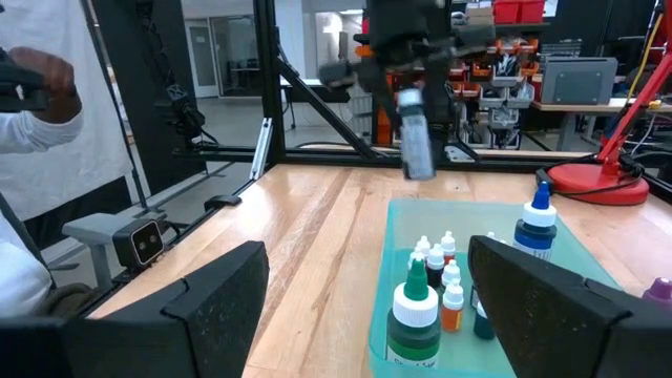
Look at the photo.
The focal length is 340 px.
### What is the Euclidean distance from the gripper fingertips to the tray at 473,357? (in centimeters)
23.1 centimeters.

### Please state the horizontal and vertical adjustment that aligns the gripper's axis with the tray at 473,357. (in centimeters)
Right by 10.2 centimeters; down by 17.1 centimeters.

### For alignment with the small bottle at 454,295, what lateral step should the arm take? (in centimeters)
Right by 9.1 centimeters.

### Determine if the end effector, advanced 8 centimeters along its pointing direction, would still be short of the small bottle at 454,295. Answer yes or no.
Yes.

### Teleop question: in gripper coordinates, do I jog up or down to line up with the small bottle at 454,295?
Down.

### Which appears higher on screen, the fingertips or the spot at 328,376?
The fingertips.

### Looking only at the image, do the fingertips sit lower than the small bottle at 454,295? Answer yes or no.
No.

